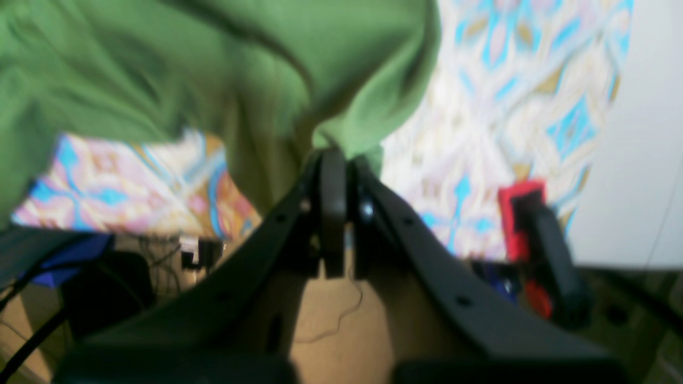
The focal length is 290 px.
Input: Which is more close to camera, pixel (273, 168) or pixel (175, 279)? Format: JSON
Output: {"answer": "pixel (273, 168)"}
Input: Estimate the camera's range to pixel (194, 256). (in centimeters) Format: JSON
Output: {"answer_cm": 100.7}
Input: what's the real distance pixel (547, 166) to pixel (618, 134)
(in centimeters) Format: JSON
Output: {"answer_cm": 5.0}
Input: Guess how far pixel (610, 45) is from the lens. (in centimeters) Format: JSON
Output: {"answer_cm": 17.1}
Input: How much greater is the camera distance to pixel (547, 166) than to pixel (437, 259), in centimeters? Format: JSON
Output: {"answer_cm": 12.2}
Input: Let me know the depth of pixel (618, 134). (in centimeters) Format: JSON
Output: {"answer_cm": 18.9}
